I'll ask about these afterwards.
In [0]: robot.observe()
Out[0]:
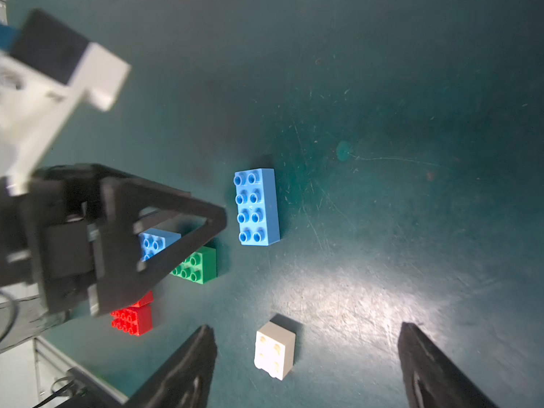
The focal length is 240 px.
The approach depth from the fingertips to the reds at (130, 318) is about 6.7 inches.
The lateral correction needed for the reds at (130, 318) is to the left.
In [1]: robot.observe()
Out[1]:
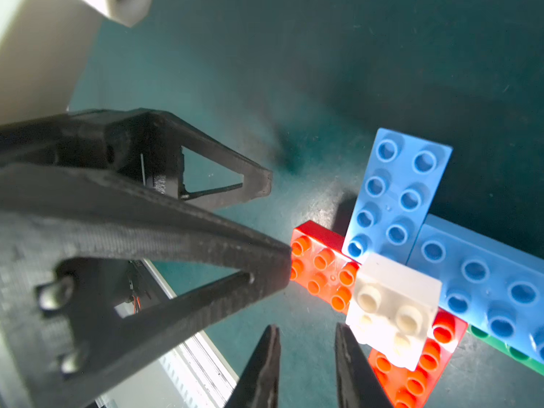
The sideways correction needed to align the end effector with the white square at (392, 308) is 1.5 inches to the right.
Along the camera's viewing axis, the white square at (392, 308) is 3.8 inches out.
